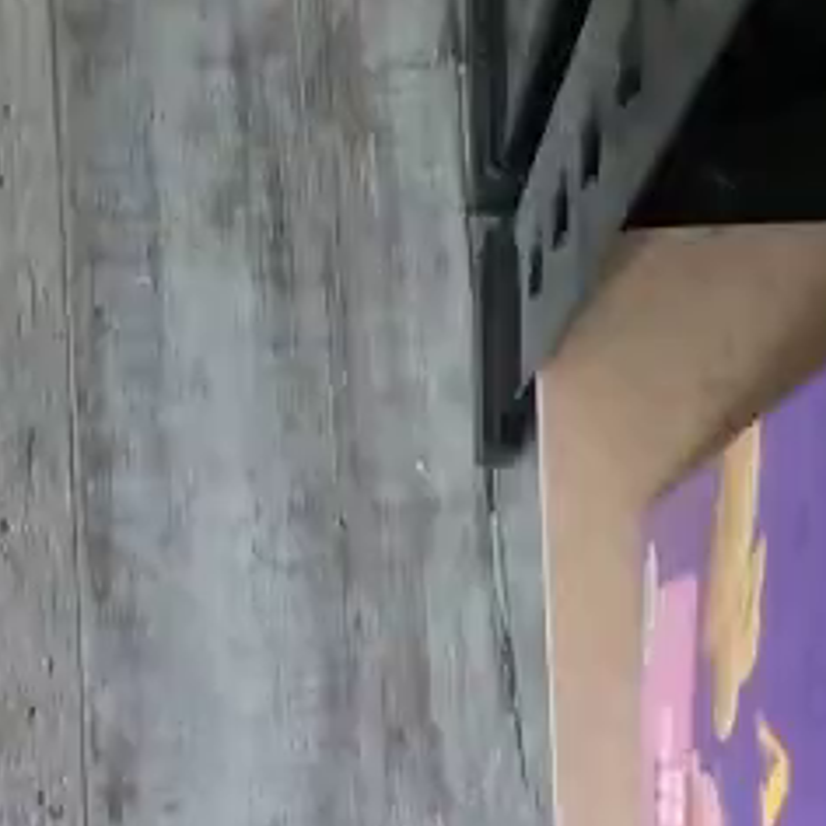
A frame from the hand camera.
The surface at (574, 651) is 0.072 meters above the floor.
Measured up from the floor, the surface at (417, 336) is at 0.000 meters.
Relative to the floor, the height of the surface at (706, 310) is 0.074 meters.
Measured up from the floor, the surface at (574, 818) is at 0.070 meters.
